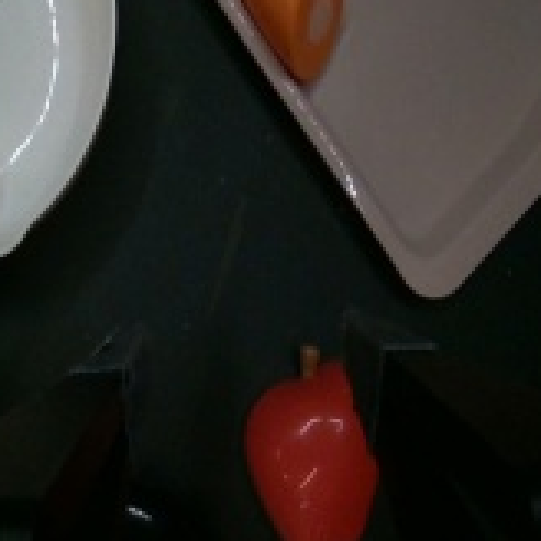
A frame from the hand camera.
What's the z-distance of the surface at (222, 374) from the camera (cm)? 20.4 centimetres
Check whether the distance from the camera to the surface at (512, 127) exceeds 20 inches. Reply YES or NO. NO
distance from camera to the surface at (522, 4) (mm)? 246 millimetres
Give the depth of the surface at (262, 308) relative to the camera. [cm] 20.9 centimetres
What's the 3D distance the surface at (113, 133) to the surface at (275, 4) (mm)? 71 millimetres
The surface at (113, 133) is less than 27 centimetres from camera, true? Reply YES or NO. YES
